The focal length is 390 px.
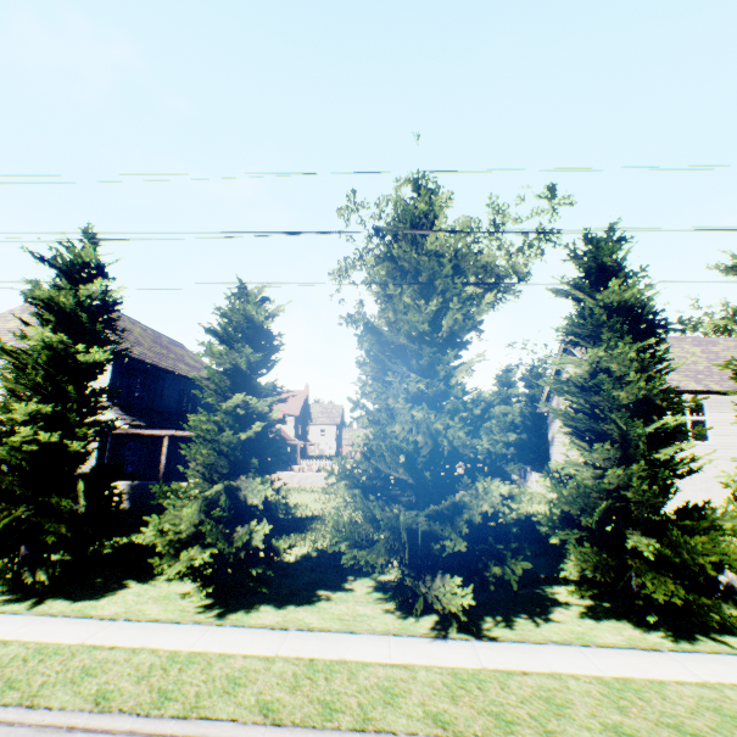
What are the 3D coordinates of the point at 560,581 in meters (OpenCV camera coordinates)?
(6.12, 6.78, 12.55)

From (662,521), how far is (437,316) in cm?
793

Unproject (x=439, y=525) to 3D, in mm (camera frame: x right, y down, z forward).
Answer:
(1703, 3795, 9498)

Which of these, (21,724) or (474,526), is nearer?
(21,724)

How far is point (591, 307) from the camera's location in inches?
438

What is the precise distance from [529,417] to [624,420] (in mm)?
33612

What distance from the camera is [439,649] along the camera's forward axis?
813 cm

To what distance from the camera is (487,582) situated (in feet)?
30.5

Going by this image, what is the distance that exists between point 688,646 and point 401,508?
6.90 meters

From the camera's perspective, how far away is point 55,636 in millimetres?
8213

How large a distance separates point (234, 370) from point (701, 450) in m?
22.6

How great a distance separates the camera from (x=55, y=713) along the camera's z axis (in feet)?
19.4

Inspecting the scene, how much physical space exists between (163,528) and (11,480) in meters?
4.24

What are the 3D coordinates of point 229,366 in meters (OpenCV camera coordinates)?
(-4.16, -0.08, 11.63)

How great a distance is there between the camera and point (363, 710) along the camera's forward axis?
20.3 ft

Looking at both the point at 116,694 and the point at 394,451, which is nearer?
the point at 116,694

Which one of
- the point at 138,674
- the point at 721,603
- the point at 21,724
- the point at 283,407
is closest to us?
the point at 21,724

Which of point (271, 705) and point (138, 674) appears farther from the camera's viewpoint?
point (138, 674)

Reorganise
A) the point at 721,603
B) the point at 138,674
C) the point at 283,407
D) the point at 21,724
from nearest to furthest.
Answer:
1. the point at 21,724
2. the point at 138,674
3. the point at 721,603
4. the point at 283,407

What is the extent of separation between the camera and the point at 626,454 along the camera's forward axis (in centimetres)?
1002

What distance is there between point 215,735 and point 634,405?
1119 cm

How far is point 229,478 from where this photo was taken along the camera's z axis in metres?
10.6

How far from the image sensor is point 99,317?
13.1 meters
